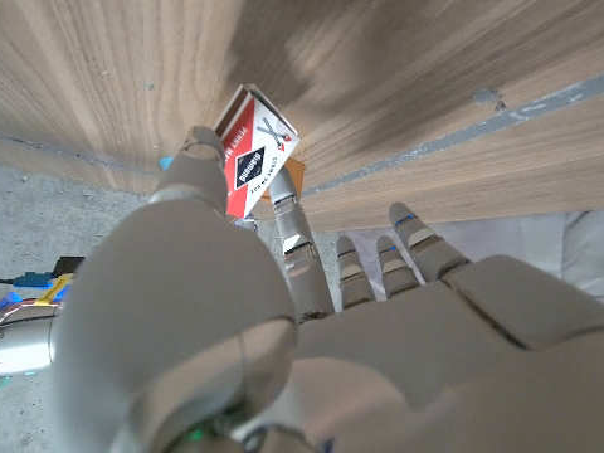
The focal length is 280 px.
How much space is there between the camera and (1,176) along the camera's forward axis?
550 mm

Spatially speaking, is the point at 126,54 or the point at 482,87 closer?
the point at 482,87

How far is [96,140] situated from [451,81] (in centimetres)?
36.0

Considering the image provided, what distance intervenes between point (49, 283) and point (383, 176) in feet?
1.101

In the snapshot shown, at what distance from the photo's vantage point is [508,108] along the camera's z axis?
163mm

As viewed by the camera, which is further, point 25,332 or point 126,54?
point 25,332

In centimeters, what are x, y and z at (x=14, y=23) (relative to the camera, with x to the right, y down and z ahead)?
(-15.5, -10.1, 16.5)

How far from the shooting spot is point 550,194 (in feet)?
0.927

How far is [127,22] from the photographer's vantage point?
149mm

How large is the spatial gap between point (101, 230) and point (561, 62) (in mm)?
728

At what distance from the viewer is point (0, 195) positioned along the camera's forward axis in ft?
1.798

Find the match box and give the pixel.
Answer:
(256, 150)

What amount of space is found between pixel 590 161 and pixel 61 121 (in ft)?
1.554

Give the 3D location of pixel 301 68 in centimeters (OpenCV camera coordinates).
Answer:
(0.0, -8.2, 16.1)

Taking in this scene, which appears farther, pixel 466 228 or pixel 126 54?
pixel 466 228

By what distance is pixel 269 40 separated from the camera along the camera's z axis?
0.477 feet

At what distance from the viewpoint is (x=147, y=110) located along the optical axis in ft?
0.788

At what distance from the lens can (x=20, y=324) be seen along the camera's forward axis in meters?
0.234
